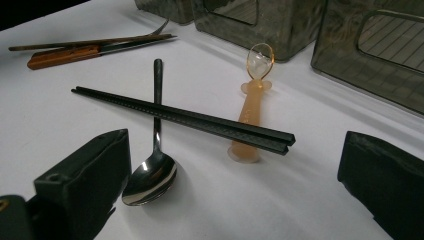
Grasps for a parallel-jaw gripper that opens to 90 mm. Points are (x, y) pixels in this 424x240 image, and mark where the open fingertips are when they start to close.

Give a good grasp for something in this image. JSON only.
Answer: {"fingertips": [[142, 129], [165, 103]]}

